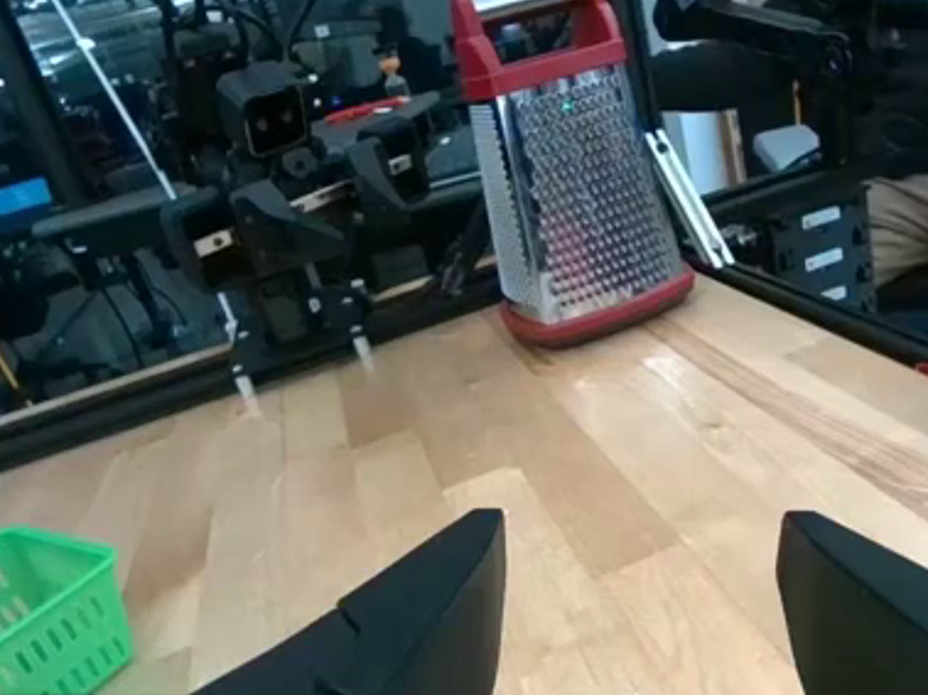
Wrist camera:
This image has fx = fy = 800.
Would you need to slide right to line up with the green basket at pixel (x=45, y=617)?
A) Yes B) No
B)
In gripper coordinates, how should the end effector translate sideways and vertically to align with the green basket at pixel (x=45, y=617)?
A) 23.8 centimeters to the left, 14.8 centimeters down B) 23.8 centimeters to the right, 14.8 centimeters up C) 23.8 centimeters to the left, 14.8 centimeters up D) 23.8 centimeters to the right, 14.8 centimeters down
A)
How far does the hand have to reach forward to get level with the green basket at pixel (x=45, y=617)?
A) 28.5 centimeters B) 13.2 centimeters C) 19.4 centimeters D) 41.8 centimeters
C)
